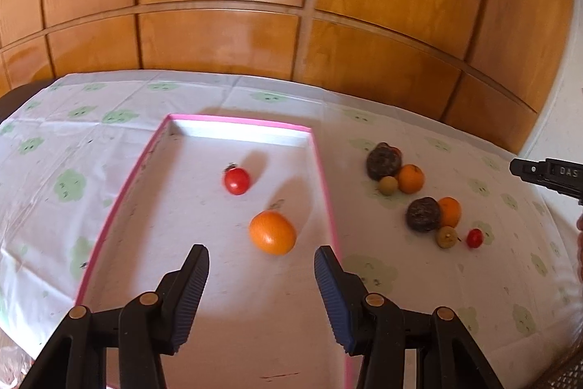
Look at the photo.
Given a maximum jaw aperture of 2.5 inches, is the red tomato at (237, 181) too wide to be grasped between the jaws? Return JSON.
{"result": false}
Which 3D move takes the orange at (272, 232) to the red tomato at (237, 181), stated as camera left/right, up/down and forward/back distances? Answer in inches. Count right and up and forward as positive. Return JSON.
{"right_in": -1.2, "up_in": 1.6, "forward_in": 2.0}
